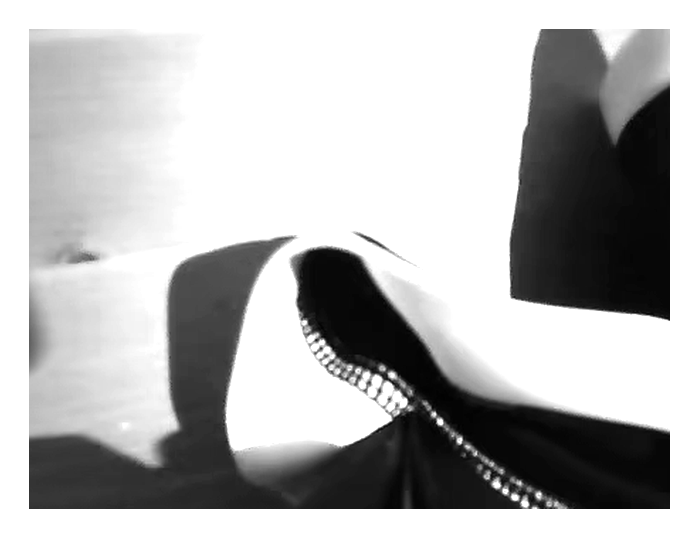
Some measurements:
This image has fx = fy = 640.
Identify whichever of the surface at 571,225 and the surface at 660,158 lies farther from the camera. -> surface at 571,225
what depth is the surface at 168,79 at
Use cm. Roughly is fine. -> 14
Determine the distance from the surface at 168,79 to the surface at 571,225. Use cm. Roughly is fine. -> 9
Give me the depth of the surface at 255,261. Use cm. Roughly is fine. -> 13
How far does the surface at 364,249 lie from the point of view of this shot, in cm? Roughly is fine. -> 11
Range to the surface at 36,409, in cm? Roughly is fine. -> 12
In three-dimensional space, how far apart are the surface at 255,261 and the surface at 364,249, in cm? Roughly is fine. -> 3
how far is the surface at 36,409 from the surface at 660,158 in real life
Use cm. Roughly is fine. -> 13
